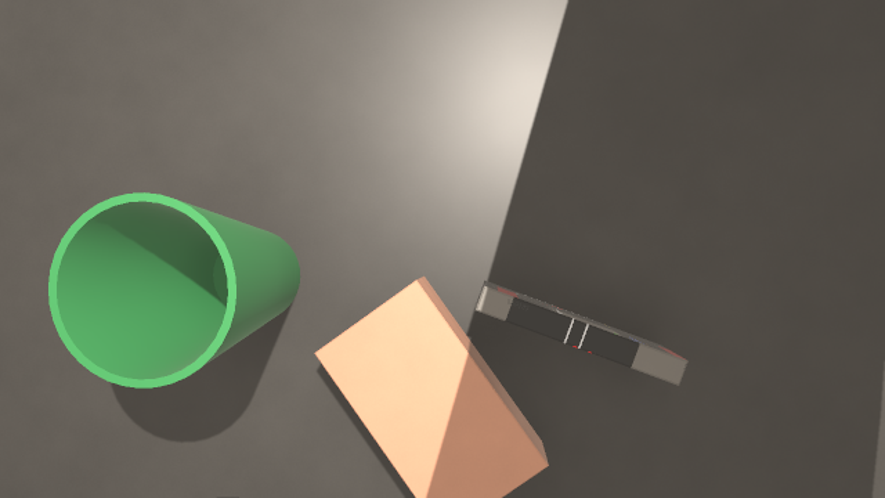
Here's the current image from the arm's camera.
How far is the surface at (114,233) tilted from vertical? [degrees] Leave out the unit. 6
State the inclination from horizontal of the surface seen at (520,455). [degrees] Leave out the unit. 0
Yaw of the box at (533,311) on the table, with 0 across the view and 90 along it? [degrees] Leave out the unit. 20
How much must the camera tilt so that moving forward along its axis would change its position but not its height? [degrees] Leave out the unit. 86
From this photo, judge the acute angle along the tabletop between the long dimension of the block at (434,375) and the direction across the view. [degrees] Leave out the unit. 54
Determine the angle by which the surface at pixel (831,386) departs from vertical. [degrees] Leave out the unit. 90
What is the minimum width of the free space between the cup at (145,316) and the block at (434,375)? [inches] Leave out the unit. 1.0
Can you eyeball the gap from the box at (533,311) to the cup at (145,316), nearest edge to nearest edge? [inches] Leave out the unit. 3.4
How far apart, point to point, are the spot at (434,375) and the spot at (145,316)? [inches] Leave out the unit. 4.9
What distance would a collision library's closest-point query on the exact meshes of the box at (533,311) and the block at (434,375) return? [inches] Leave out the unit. 0.6
